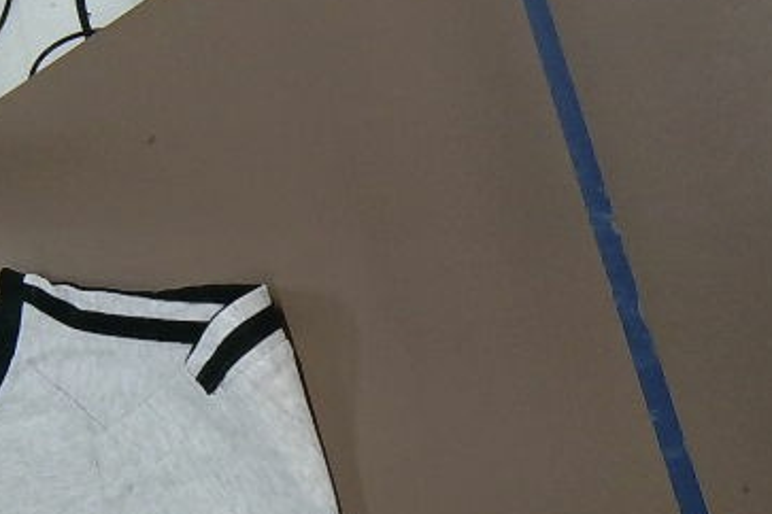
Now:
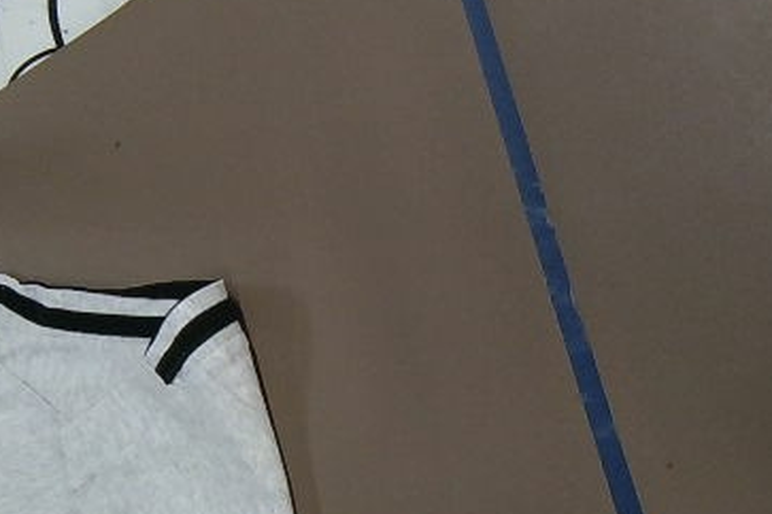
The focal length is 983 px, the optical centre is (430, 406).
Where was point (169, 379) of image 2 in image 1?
[210, 388]
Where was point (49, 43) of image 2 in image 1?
[75, 27]
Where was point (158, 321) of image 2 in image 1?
[198, 327]
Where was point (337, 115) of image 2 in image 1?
[384, 111]
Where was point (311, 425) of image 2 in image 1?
[360, 438]
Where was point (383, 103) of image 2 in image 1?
[435, 98]
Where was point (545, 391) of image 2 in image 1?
[610, 408]
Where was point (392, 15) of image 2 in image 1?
[443, 5]
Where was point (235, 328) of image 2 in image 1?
[279, 336]
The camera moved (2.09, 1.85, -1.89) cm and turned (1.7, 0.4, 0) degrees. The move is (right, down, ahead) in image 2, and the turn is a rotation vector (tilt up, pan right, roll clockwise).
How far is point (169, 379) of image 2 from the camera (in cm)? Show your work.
In image 1: (210, 388)
Lens distortion: small
Without the rotation = (210, 388) rotated by (-1.7, -0.4, 0) degrees = (203, 417)
Disparity in y = 417 - 379 = 38 px
Pixels from centre = 417 - 406 = 11 px
Depth = (focal length * move down - pixels from centre * move ahead) / disparity = (983 * 1.85 - 11 * (-1.89)) / 38 = (1818.55 - (-20.79)) / 38 = 1839.34 / 38 = 48.4 cm
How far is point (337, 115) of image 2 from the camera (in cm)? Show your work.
In image 1: (384, 111)
Lens distortion: small
Without the rotation = (384, 111) rotated by (-1.7, -0.4, 0) degrees = (378, 142)
Disparity in x = 378 - 337 = 41 px
Pixels from centre = 378 - 430 = -52 px
Depth = (focal length * move right - pixels from centre * move ahead) / disparity = (983 * 2.09 - (-52) * (-1.89)) / 41 = (2054.47 - 98.28) / 41 = 1956.19 / 41 = 47.7 cm
